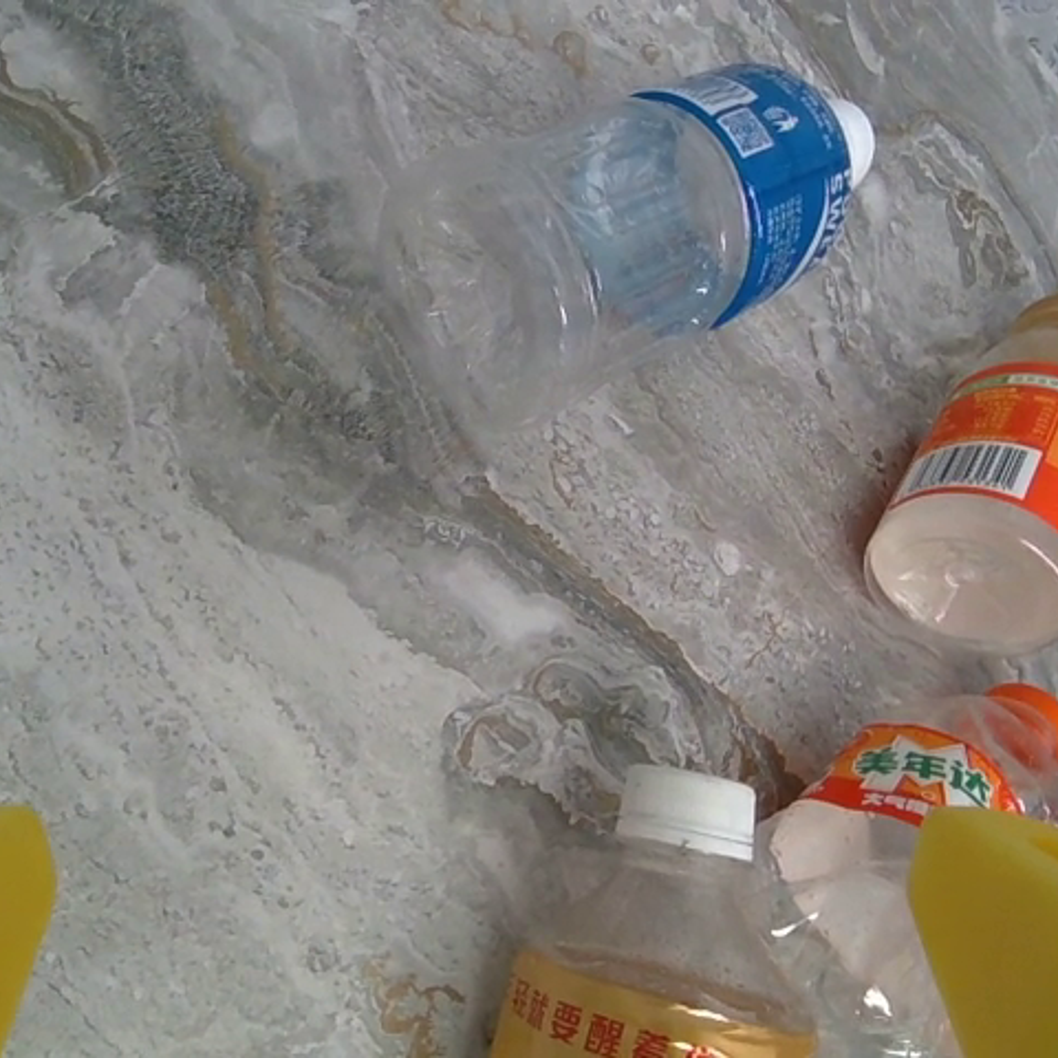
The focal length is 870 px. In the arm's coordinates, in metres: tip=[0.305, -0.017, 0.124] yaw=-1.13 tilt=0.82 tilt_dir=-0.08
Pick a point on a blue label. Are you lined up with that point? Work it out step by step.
Blue label: at (776, 131)
Where the gripper would land if it went straight down: (239, 797)
Error right in the picture ≈ 0.104 m
Error up in the picture ≈ 0.158 m
Picture right, in the arm's axes = (cos(yaw), sin(yaw)) = (cos(-1.13), sin(-1.13)) = (0.427, -0.904)
Picture up, in the arm's axes = (-sin(yaw), cos(yaw)) = (0.904, 0.427)
Move = error right · picture right + error up · picture up = 0.104 · (0.427, -0.904) + 0.158 · (0.904, 0.427) = (0.187, -0.027) m
Goal = tip + move = (0.305, -0.017) + (0.187, -0.027) = (0.492, -0.044) m
Distance to move = √(0.187² + (-0.027)²) = 0.189 m
Lined up (within 0.02 m)? 0.189 ≥ 0.02, so no
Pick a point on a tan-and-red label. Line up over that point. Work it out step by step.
Tan-and-red label: at (904, 770)
Where the gripper would land if it went straight down: (239, 797)
Error right in the picture ≈ 0.168 m
Error up in the picture ≈ 0.004 m
Picture right, in the arm's axes = (cos(yaw), sin(yaw)) = (cos(-1.13), sin(-1.13)) = (0.427, -0.904)
Picture up, in the arm's axes = (-sin(yaw), cos(yaw)) = (0.904, 0.427)
Move = error right · picture right + error up · picture up = 0.168 · (0.427, -0.904) + 0.004 · (0.904, 0.427) = (0.075, -0.150) m
Goal = tip + move = (0.305, -0.017) + (0.075, -0.150) = (0.380, -0.167) m
Distance to move = √(0.075² + (-0.150)²) = 0.168 m
Lined up before moving (within 0.02 m)? 0.168 ≥ 0.02, so no
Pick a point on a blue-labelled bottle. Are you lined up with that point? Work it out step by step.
Blue-labelled bottle: at (552, 254)
Where the gripper would land if it went straight down: (239, 797)
Error right in the picture ≈ 0.043 m
Error up in the picture ≈ 0.110 m
Picture right, in the arm's axes = (cos(yaw), sin(yaw)) = (cos(-1.13), sin(-1.13)) = (0.427, -0.904)
Picture up, in the arm's axes = (-sin(yaw), cos(yaw)) = (0.904, 0.427)
Move = error right · picture right + error up · picture up = 0.043 · (0.427, -0.904) + 0.110 · (0.904, 0.427) = (0.118, 0.008) m
Goal = tip + move = (0.305, -0.017) + (0.118, 0.008) = (0.423, -0.009) m
Distance to move = √(0.118² + 0.008²) = 0.118 m
Lined up (within 0.02 m)? 0.118 ≥ 0.02, so no
